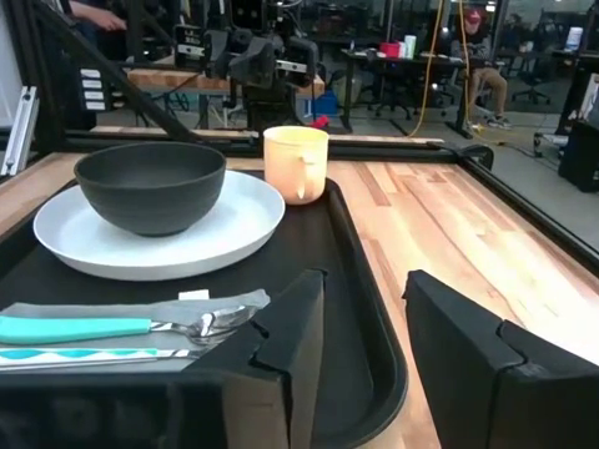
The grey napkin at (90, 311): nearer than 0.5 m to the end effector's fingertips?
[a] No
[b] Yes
b
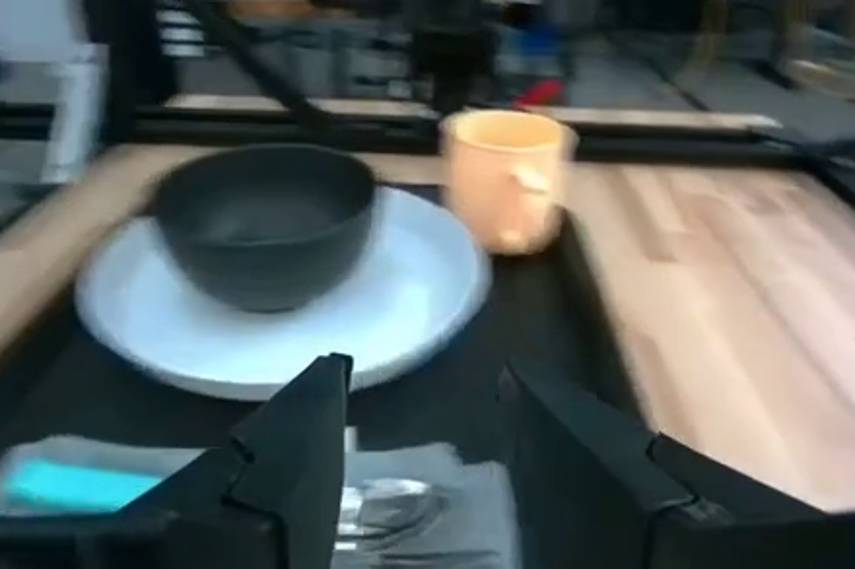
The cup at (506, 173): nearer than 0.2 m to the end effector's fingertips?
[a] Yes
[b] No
b
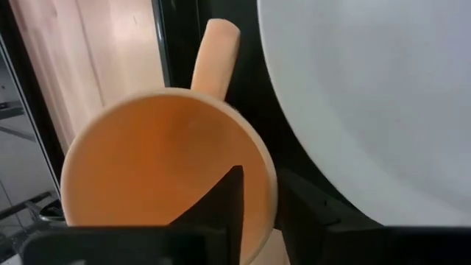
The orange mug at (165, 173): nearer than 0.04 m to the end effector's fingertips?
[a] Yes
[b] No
b
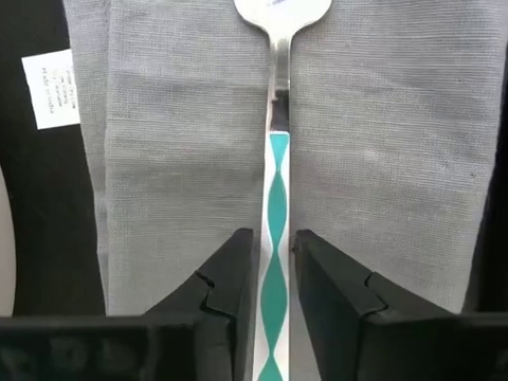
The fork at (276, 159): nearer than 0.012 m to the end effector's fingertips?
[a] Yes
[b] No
b
